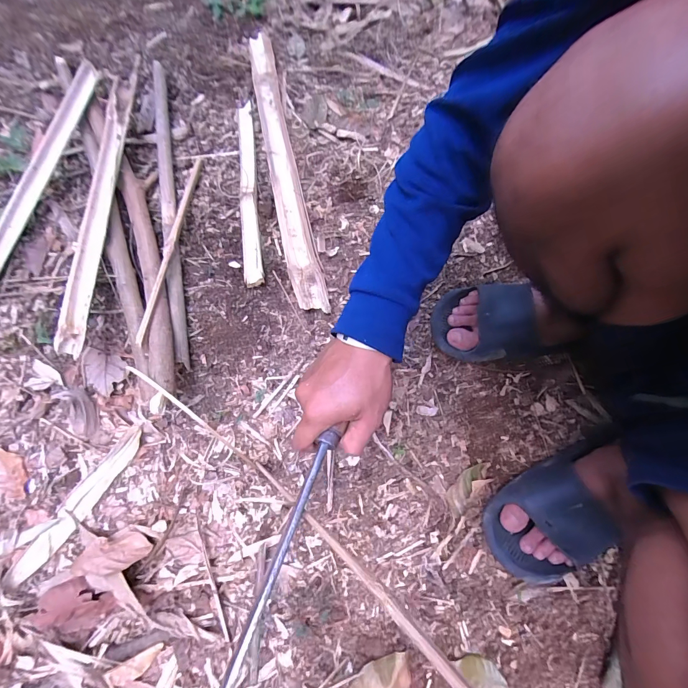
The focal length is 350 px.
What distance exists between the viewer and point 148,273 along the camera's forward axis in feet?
1.65

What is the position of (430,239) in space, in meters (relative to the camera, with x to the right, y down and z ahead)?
(0.076, -0.092, 0.306)

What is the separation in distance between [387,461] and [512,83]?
42.1 cm

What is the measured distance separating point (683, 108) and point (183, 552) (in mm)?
587

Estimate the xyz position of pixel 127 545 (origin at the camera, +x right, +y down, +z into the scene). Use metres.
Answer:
(-0.275, 0.256, 0.445)

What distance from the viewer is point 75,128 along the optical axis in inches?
23.74

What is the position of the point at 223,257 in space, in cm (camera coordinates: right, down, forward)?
(-18.9, -13.5, 54.7)

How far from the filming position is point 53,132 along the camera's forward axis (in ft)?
1.83

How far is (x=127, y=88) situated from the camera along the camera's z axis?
0.60 meters

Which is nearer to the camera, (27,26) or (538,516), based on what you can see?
(538,516)

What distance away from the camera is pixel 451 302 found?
1.722 ft

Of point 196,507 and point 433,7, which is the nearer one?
point 196,507

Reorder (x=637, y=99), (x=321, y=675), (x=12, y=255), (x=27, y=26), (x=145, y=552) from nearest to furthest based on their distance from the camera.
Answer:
(x=637, y=99) < (x=321, y=675) < (x=145, y=552) < (x=12, y=255) < (x=27, y=26)

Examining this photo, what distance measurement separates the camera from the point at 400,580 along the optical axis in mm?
439

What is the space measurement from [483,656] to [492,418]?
0.28 metres

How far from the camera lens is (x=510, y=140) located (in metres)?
0.20

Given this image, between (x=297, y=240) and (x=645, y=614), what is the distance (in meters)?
0.54

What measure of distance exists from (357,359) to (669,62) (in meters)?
0.25

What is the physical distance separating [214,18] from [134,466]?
879mm

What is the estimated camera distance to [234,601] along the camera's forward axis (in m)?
0.43

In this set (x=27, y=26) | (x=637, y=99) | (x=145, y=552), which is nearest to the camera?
(x=637, y=99)

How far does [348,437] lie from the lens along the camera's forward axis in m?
0.32

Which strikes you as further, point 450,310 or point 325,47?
point 325,47
